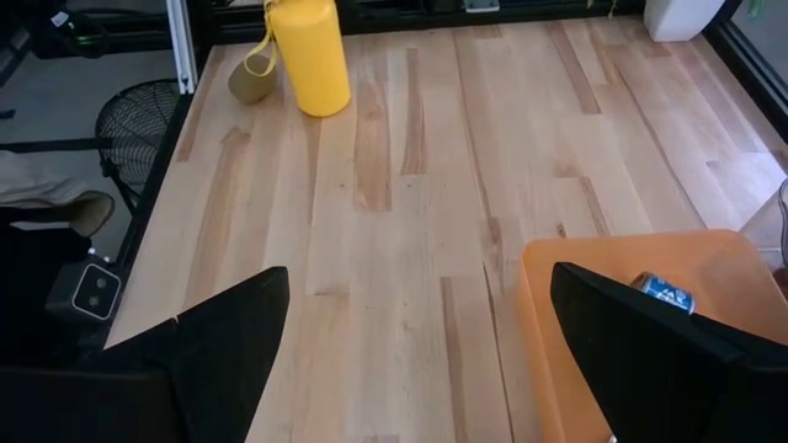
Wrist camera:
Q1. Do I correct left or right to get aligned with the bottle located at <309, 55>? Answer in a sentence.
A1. To line up with the bottle located at <309, 55>, the gripper must shift left.

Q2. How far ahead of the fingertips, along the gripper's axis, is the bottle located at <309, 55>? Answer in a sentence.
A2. The gripper's remaining advance to be level with the bottle located at <309, 55> is 0.386m.

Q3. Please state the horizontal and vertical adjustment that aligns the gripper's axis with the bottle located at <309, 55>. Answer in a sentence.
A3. To center the bottle located at <309, 55> on the tool axis, the gripper moves 0.103m left and 0.068m up.

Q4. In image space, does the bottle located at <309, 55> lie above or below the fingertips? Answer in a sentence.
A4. The bottle located at <309, 55> appears above the fingertips in the shot.

